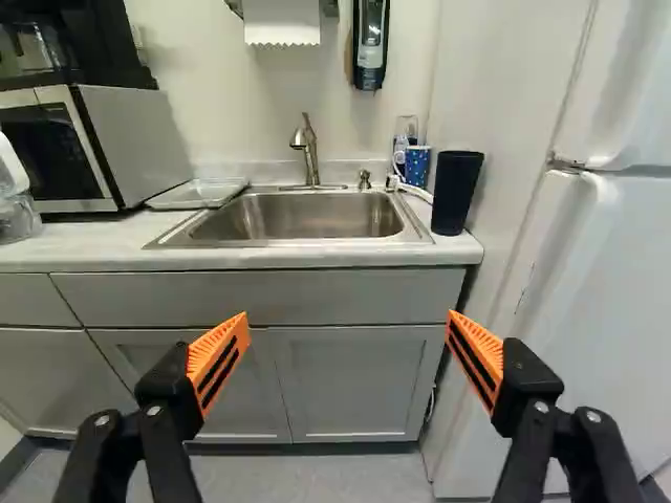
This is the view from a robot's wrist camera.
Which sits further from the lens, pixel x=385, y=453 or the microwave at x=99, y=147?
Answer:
Pixel x=385, y=453.
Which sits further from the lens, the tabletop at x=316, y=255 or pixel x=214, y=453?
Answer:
Pixel x=214, y=453.
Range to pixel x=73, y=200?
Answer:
Approximately 62.9 centimetres.
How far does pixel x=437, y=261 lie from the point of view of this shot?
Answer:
Approximately 51.1 centimetres.
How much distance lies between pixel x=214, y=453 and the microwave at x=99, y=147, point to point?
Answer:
Approximately 99.8 centimetres.
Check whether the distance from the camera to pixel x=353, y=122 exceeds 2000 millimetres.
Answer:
No.
